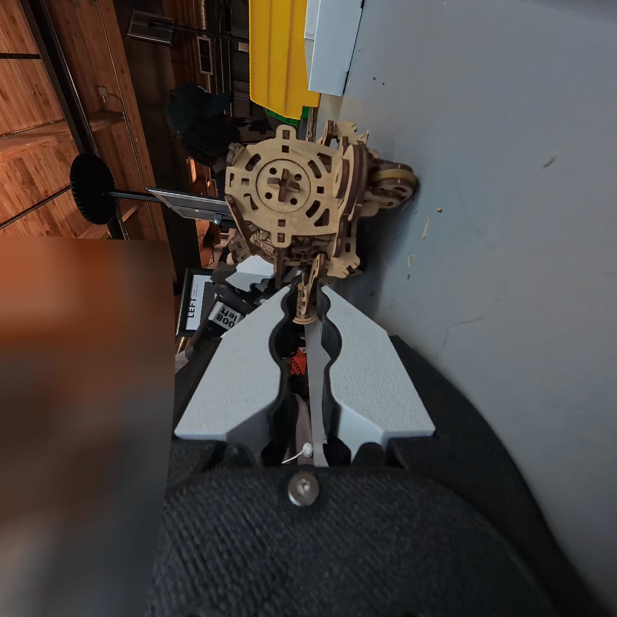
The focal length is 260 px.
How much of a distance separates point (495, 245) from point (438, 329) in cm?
3.2

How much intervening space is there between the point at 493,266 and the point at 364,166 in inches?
2.26

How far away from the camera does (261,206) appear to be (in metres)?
0.113

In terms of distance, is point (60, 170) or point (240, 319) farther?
point (60, 170)

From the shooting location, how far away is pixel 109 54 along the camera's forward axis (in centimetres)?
363.8

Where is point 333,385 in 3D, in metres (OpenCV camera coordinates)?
(0.007, 0.023, 0.076)

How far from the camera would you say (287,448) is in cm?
33.8

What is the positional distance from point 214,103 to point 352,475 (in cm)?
227.1

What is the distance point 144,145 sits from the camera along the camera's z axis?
4419 millimetres

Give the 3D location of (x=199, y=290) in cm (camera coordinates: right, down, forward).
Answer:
(-37.6, -6.4, 89.1)

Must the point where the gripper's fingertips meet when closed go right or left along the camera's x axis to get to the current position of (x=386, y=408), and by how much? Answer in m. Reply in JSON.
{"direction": "right", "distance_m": 0.022}

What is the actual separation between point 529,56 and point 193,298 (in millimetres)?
929

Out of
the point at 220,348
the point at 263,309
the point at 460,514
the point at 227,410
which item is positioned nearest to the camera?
the point at 460,514

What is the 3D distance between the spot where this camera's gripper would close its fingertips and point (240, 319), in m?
0.207

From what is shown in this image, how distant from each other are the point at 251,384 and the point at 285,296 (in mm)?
52

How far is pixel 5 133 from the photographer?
256.7cm

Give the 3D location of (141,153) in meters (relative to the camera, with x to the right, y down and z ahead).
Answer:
(-2.879, -2.674, 4.464)

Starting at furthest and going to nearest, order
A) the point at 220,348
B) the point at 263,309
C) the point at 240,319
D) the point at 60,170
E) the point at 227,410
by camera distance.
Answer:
the point at 60,170, the point at 240,319, the point at 263,309, the point at 220,348, the point at 227,410

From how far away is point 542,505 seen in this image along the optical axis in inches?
2.11

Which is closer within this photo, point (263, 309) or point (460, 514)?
point (460, 514)

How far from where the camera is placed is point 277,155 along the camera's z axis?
11.3cm

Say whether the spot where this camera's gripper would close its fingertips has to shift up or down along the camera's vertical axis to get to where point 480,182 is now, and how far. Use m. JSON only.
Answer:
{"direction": "up", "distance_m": 0.024}

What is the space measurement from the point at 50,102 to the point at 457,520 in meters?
4.961

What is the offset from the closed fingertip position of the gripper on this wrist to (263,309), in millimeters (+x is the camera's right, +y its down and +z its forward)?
(-18, 14, -42)

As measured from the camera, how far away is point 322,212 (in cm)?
11.4

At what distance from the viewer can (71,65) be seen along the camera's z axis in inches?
132.23

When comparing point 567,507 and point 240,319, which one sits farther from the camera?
point 240,319
